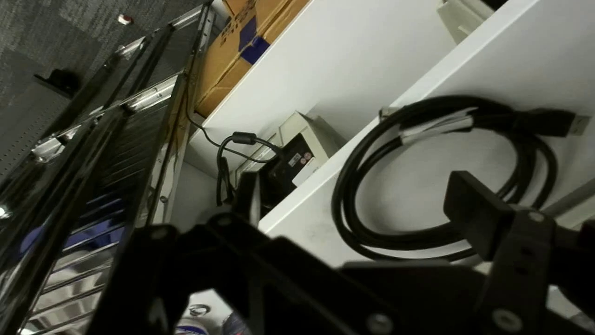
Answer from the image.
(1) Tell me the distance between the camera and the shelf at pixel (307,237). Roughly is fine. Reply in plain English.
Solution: I'd estimate 22 cm.
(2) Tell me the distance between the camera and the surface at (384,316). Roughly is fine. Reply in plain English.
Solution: I'd estimate 7 cm.
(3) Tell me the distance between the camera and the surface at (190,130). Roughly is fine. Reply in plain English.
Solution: I'd estimate 63 cm.
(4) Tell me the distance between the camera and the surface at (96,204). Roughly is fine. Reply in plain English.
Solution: I'd estimate 52 cm.
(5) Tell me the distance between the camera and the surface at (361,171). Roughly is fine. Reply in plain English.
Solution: I'd estimate 20 cm.
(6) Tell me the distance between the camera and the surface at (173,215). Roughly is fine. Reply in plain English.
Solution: I'd estimate 50 cm.
